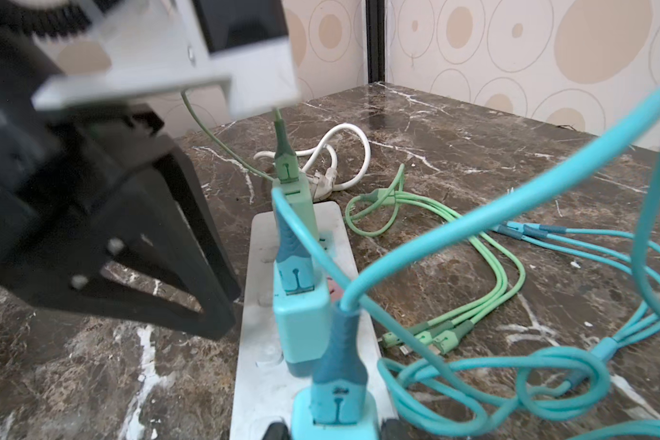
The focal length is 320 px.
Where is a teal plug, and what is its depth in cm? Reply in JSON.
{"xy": [341, 376], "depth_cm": 7.8}
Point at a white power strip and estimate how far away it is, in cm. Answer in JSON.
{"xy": [267, 388], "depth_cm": 15.8}
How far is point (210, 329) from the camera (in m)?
0.16
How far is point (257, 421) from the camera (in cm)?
14.5
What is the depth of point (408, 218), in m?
0.32
